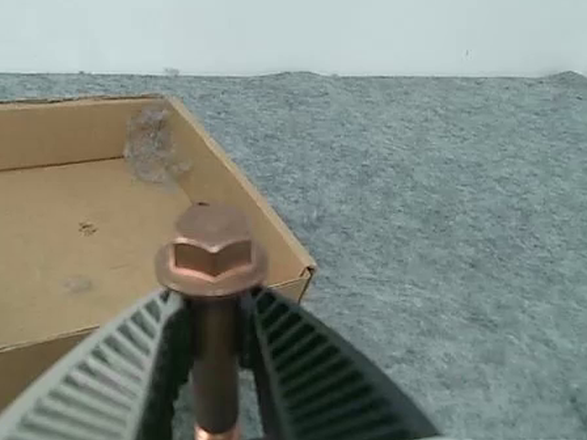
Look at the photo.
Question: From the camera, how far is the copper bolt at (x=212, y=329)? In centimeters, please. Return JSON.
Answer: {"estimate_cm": 12.4}

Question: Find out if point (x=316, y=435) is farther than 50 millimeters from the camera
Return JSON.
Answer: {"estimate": true}

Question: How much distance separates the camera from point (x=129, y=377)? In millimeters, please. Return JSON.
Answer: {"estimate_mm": 99}

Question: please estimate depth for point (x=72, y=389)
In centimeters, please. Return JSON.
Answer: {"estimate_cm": 9.7}

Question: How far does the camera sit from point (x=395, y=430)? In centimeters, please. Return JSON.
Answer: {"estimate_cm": 9.2}

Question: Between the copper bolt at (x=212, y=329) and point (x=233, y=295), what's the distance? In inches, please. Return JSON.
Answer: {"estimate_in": 0.4}

